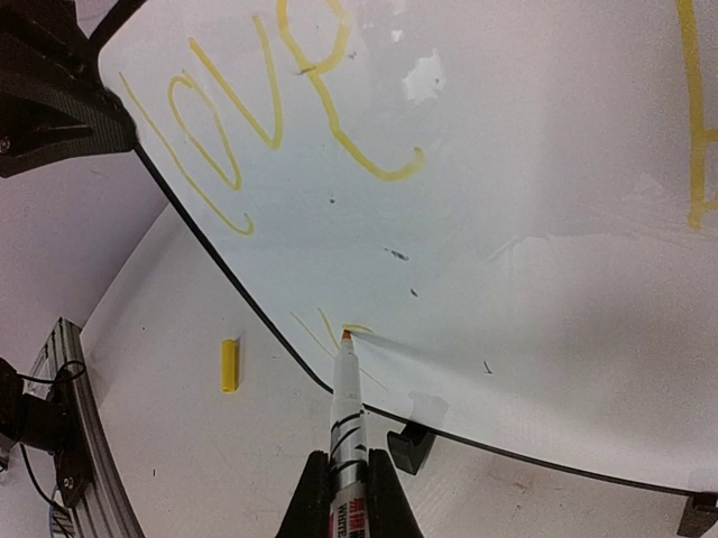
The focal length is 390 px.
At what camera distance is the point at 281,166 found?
8.8 cm

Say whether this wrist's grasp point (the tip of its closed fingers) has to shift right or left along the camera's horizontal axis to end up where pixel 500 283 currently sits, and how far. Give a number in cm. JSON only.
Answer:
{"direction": "right", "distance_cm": 3.1}

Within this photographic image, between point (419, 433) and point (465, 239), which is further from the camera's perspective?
point (419, 433)

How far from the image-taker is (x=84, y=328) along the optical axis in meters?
0.489

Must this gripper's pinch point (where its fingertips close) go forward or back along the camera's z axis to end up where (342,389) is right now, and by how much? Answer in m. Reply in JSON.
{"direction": "forward", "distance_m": 0.018}

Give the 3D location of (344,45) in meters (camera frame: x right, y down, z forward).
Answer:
(-0.001, -0.037, 0.056)

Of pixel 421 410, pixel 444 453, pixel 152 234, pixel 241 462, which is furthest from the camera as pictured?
pixel 152 234

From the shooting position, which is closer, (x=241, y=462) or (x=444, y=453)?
(x=444, y=453)

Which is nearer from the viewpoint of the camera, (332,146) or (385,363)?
(332,146)

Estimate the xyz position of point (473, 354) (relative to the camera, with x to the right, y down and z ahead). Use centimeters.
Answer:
(3.7, 2.5, 11.0)

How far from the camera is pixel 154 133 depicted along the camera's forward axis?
0.105 m

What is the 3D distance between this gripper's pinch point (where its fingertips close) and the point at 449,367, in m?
0.046

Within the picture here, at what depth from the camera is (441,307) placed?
0.328ft

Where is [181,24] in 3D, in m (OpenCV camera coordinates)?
(-0.037, -0.053, 0.067)

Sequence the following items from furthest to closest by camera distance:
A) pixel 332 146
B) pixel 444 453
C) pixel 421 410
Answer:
pixel 444 453
pixel 421 410
pixel 332 146

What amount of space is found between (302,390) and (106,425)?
276mm

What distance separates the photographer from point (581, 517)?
138 mm

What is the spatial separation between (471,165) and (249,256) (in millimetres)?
91

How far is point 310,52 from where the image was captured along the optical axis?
0.060 meters

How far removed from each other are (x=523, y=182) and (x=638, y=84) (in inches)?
1.04

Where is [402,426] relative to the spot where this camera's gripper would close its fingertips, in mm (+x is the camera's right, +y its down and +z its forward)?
(27, 38, 113)

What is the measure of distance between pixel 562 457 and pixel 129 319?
46.5 cm

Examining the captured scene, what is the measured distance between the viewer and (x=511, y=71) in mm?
48

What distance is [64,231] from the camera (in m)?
0.449

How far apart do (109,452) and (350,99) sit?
43.5 cm

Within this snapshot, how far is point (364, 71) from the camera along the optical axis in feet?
0.193

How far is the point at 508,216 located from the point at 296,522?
2.79 inches
